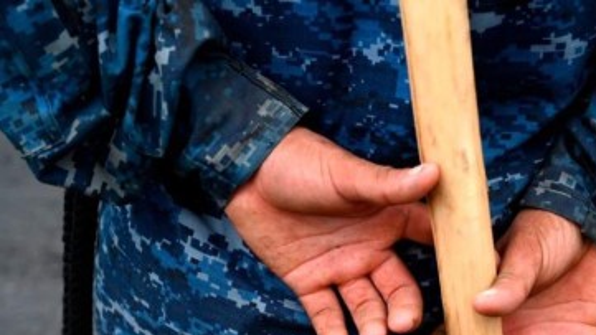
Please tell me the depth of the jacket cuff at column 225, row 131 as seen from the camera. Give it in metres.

Close to 1.42 m.

